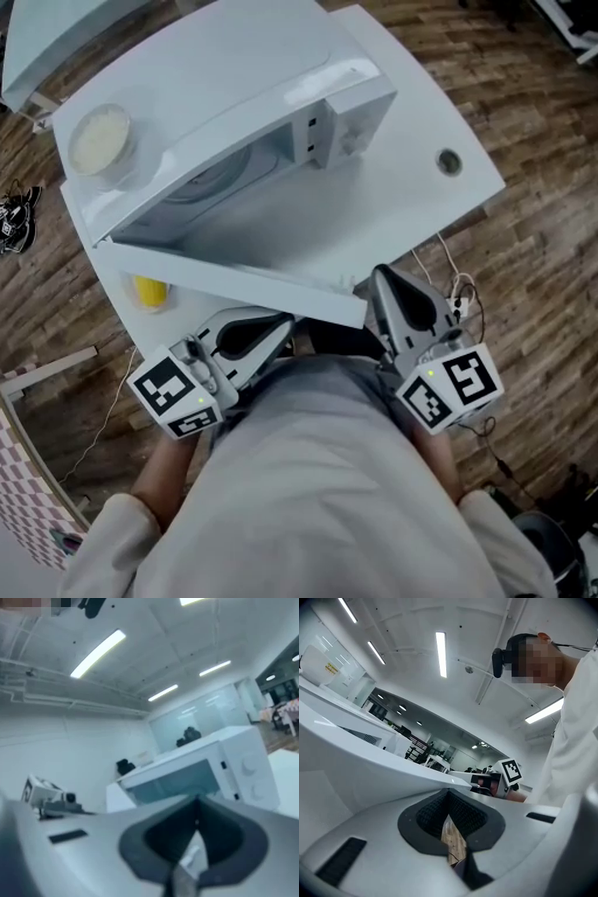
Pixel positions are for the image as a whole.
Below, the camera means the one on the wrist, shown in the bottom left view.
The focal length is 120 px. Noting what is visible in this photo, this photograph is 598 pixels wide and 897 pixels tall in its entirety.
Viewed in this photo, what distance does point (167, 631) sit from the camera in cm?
254.2

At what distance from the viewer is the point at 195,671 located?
14.846 ft

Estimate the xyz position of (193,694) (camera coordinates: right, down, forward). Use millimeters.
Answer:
(1746, -2264, 4757)

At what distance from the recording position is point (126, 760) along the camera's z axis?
353.2 centimetres

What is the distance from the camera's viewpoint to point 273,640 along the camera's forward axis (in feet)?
4.733

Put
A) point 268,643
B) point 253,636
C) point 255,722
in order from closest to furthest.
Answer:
point 268,643 → point 253,636 → point 255,722

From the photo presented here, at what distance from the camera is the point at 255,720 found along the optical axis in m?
3.755

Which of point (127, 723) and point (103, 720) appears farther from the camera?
point (127, 723)

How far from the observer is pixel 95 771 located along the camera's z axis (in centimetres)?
337.2

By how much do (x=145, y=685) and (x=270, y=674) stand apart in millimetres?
5403

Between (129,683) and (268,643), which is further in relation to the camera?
(129,683)

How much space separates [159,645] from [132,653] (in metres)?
0.831

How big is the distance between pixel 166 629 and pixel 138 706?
3446mm

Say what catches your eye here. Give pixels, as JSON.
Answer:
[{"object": "microwave", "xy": [211, 767]}]

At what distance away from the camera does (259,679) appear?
328.9 centimetres

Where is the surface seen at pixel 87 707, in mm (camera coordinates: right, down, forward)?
(-1721, -1016, 3333)

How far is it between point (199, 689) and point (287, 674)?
378.2cm

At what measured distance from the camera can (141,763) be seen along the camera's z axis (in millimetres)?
437
